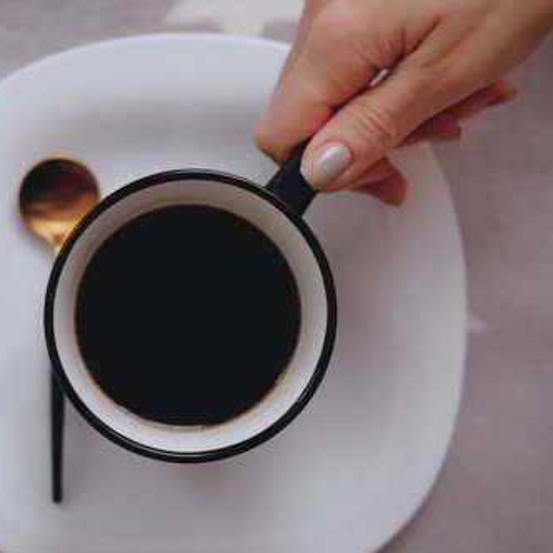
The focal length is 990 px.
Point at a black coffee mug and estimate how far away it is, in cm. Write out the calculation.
Position in the image: (300, 262)
Edges: (107, 435), (300, 149)
Span in the image = √((300 - 107)² + (435 - 149)²) = 345 px
Physical span ≈ 10.2 cm
Depth = focal length · physical span / span in the image = 990 · 10.2 / 345 = 29.3 cm
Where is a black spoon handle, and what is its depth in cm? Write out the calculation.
Position in the image: (55, 437)
Edges: (52, 370), (55, 502)
Span in the image = √((55 - 52)² + (502 - 370)²) = 132 px
Physical span ≈ 4.4 cm
Depth = focal length · physical span / span in the image = 990 · 4.4 / 132 = 33.0 cm
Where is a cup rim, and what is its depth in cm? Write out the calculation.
Position in the image: (320, 355)
Edges: (137, 452), (250, 182)
Span in the image = √((250 - 137)² + (452 - 182)²) = 293 px
Physical span ≈ 8.4 cm
Depth = focal length · physical span / span in the image = 990 · 8.4 / 293 = 28.4 cm
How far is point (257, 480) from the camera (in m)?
0.34
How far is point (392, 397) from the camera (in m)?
0.34
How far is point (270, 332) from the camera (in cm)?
31.7
